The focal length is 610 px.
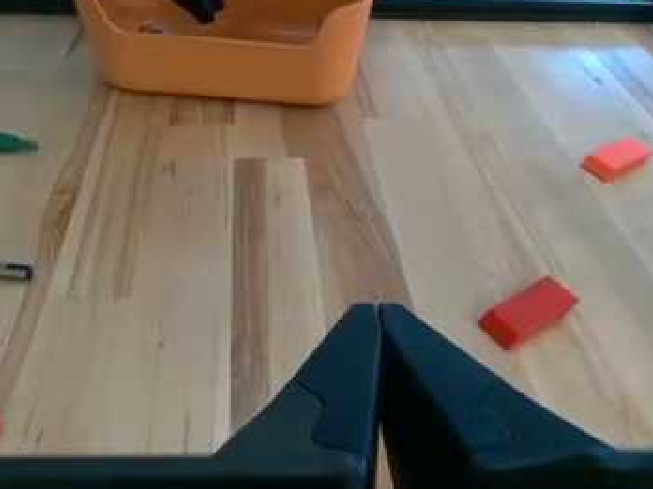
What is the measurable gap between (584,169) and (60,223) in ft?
1.057

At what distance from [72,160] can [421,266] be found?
0.220m

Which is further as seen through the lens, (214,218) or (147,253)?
(214,218)

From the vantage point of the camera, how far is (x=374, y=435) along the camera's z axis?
65mm

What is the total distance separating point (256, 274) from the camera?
309 mm

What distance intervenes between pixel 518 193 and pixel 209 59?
0.218m

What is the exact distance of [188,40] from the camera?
38.8 cm

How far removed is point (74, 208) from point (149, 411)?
0.141m

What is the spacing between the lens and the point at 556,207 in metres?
0.367

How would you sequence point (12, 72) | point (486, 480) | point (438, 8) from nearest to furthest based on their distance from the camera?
point (486, 480)
point (12, 72)
point (438, 8)

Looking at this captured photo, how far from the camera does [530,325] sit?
286mm

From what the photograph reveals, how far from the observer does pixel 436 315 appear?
0.975 feet

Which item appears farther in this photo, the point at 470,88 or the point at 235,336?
the point at 470,88

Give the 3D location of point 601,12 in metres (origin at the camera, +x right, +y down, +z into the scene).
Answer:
(0.268, -0.227, 0.585)

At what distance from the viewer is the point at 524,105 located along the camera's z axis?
17.94 inches

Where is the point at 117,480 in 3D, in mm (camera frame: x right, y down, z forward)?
(-12, 13, 35)

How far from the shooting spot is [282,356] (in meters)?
0.273

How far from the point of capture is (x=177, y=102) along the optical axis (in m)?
0.427

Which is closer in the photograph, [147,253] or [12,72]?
[147,253]

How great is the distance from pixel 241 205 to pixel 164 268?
63 mm

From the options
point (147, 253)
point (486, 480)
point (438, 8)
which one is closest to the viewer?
point (486, 480)

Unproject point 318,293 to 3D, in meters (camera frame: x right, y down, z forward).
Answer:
(-0.004, 0.024, 0.302)

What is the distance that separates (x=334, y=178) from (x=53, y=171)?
0.553 ft
